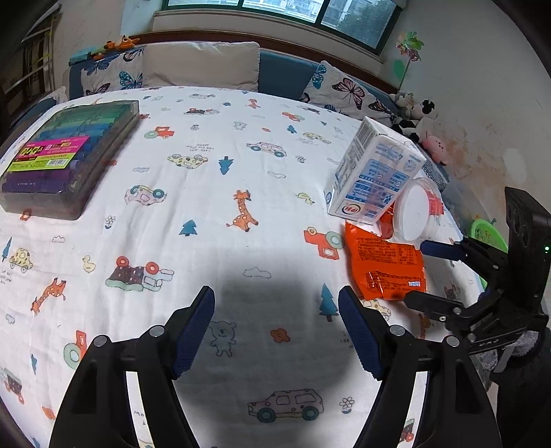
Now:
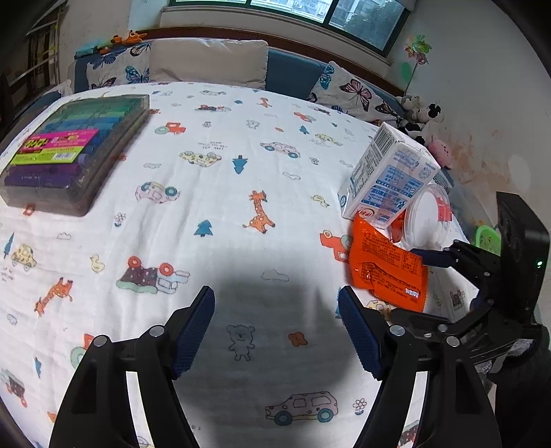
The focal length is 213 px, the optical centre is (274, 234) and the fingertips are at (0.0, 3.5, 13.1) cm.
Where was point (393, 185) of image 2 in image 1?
[378, 179]
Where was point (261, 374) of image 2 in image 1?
[243, 370]
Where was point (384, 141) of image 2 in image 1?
[366, 135]
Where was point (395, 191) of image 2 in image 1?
[380, 185]
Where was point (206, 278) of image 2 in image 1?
[190, 276]
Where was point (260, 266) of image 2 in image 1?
[243, 263]
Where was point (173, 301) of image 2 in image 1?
[157, 298]
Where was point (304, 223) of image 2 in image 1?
[288, 220]
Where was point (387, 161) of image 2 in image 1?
[369, 155]
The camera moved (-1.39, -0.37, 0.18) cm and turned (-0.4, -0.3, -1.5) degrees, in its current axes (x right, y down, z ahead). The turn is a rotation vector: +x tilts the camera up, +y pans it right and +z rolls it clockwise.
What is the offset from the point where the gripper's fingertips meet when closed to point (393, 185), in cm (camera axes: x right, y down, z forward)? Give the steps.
Same point in image 1: (378, 179)
Lens distortion: too large to triangulate
Estimated depth ≈ 17.9 cm
Right of the camera ≈ 11.5 cm
Down from the camera ≈ -4.7 cm
From the fingertips = (right, down, depth) - fingertips = (11.5, -4.7, 17.9) - (0.0, 3.5, 13.1) = (11.5, -8.2, 4.8) cm
Would closing now pinch that exact spot? no
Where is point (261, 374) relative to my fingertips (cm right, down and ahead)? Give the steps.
Same point in image 1: (243, 370)
Lens distortion: too large to triangulate
Estimated depth ≈ 12.0 cm
Right of the camera ≈ -0.9 cm
Down from the camera ≈ 9.4 cm
From the fingertips = (right, down, depth) - fingertips = (-0.9, 9.4, 12.0) - (0.0, 3.5, 13.1) = (-0.9, 5.9, -1.1) cm
Would closing now pinch that exact spot? no
